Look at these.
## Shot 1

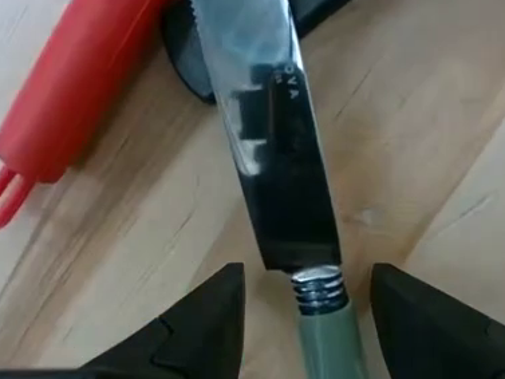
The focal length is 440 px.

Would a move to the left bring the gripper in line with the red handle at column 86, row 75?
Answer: yes
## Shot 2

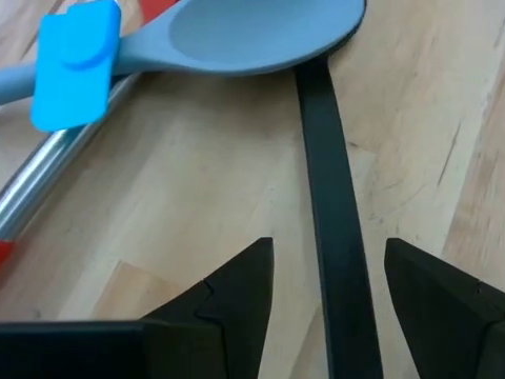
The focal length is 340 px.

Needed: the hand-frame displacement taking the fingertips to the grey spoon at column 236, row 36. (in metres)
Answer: left by 0.038m, up by 0.069m, forward by 0.063m
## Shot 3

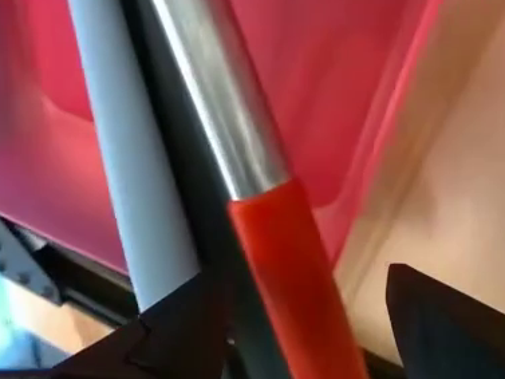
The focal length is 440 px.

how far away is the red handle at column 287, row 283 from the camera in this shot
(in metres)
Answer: 0.107m
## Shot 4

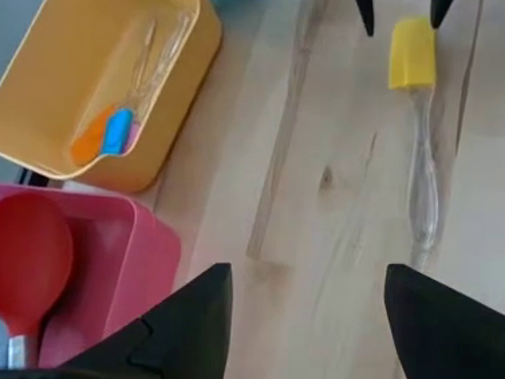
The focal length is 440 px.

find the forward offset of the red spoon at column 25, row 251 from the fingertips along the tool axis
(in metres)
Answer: 0.199m
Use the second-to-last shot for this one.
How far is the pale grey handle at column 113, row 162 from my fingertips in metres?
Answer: 0.063m
